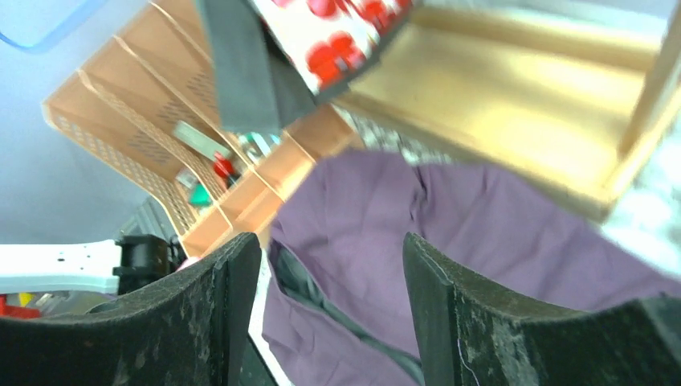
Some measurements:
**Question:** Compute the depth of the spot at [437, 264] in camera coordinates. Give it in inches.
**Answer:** Approximately 4.1 inches.

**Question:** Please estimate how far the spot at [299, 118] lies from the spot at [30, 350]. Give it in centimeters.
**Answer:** Approximately 43.3 centimeters.

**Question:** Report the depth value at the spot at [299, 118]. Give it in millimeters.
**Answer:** Approximately 461 millimeters.

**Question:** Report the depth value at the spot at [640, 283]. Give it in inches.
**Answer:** Approximately 14.0 inches.

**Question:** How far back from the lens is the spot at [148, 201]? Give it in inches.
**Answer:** Approximately 30.8 inches.

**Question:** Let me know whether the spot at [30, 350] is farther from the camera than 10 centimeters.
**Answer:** No.

